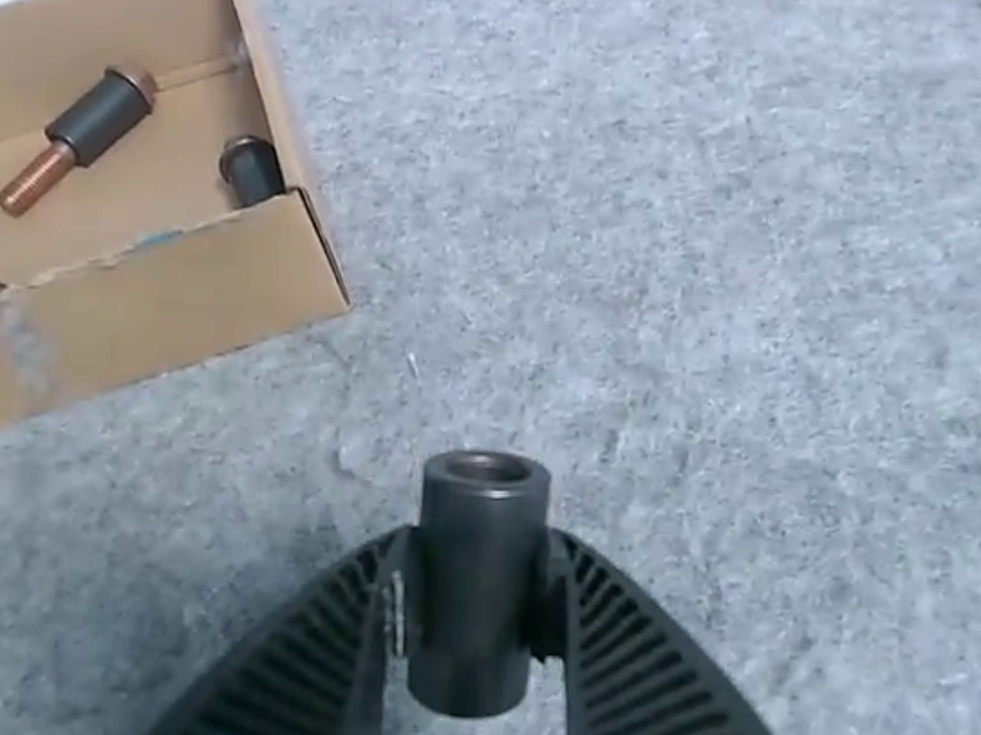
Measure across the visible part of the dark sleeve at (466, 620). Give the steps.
Actual span ≈ 3.9 cm
Edges: (453, 716), (491, 452)
Span in pixels = sqrt((491 - 453)^2 + (716 - 452)^2) = 267 px
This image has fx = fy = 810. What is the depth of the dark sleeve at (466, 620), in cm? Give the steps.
Distance from the camera = focal length * actual span / span in pixels = 810 * 3.9 / 267 = 11.8 cm
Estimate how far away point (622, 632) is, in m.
0.100
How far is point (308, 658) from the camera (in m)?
0.091
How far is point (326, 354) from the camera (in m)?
0.246
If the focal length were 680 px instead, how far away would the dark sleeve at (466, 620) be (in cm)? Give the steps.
Distance from the camera = focal length * actual span / span in pixels = 680 * 3.9 / 267 = 9.9 cm
